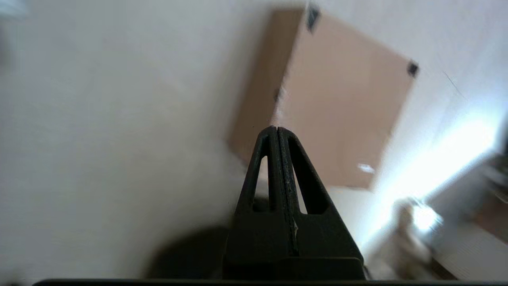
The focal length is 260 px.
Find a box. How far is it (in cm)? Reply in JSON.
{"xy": [332, 80], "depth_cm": 48.2}
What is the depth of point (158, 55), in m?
0.472
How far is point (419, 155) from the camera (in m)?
0.894
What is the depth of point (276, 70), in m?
0.464
